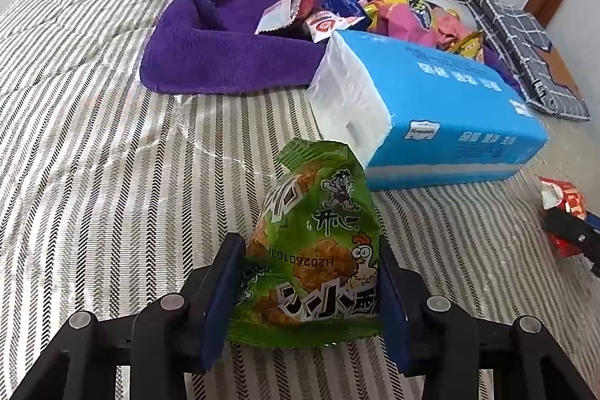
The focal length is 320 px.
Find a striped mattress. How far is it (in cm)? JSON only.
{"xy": [46, 188], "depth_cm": 12.1}
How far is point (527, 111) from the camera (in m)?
0.191
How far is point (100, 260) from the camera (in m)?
0.110
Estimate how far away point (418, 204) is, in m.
0.178
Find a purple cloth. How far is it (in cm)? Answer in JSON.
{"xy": [202, 47], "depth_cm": 17.6}
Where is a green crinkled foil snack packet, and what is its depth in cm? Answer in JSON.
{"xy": [312, 262], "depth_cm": 9.9}
